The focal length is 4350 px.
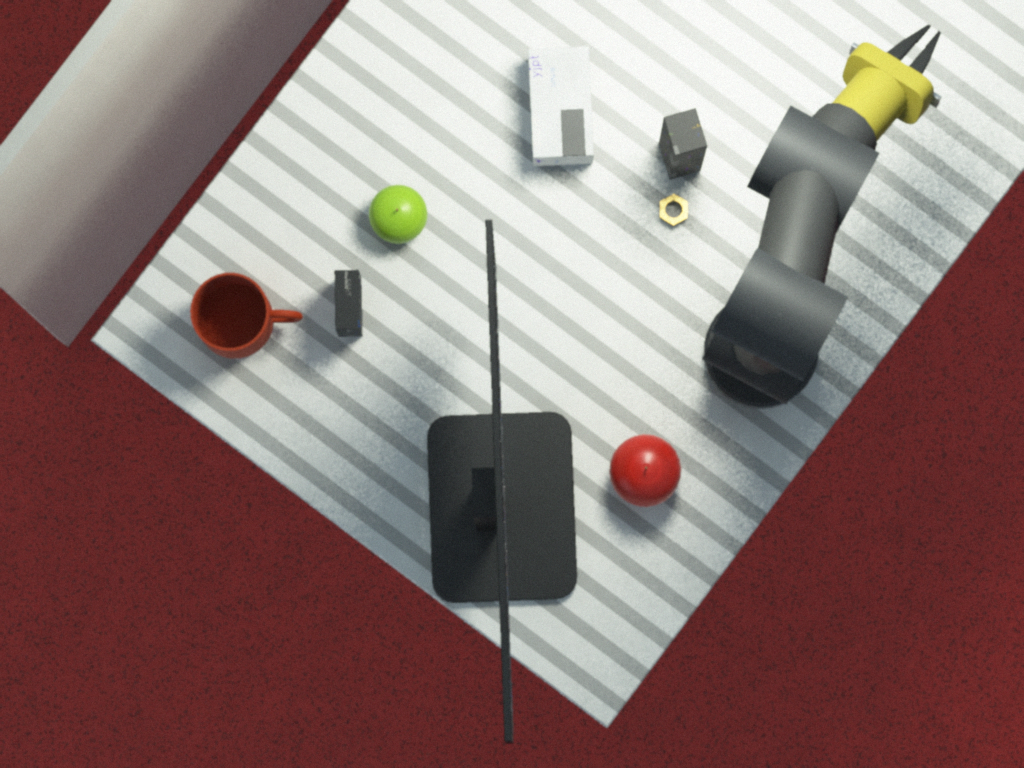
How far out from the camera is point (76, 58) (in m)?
4.835

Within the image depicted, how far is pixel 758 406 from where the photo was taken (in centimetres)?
507.6

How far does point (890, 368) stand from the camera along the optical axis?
6.007m

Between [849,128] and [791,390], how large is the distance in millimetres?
370

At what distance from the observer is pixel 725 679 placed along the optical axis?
597.0cm

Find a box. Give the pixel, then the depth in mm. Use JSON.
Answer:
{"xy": [348, 303], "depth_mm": 5036}

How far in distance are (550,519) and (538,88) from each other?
0.503 meters

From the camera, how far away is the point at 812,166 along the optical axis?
4.692 m

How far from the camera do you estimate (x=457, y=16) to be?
5.151m

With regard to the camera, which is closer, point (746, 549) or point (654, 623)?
point (654, 623)

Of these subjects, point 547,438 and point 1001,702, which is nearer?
point 547,438

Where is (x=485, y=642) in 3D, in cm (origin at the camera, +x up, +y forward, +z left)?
(-35.5, 597.6, 3.6)

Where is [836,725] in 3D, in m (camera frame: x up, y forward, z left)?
(-0.468, 5.963, -0.445)

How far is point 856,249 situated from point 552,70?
0.417 metres

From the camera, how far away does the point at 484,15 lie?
202.80 inches

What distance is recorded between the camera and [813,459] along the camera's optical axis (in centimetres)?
599.6

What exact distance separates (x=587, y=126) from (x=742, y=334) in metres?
0.555
